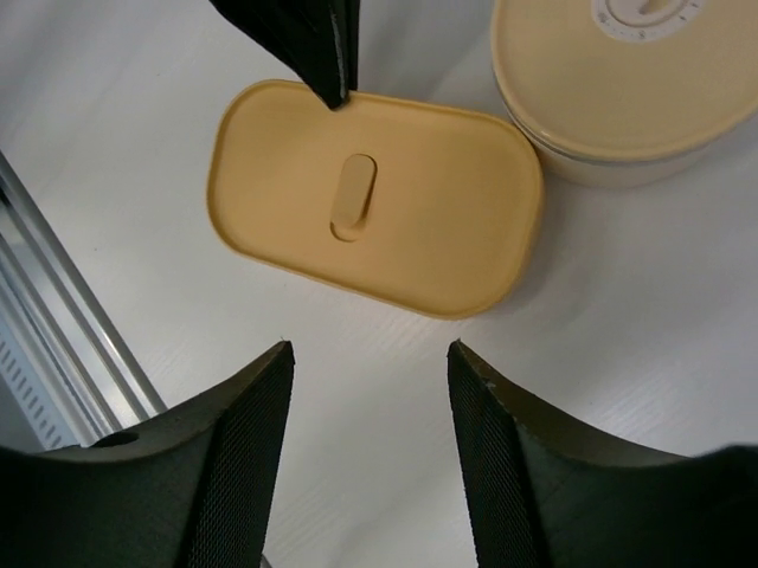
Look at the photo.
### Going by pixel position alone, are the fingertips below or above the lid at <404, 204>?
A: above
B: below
B

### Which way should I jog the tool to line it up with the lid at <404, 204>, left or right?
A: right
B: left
A

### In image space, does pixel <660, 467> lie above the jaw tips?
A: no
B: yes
A

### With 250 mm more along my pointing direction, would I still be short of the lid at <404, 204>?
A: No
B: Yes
A

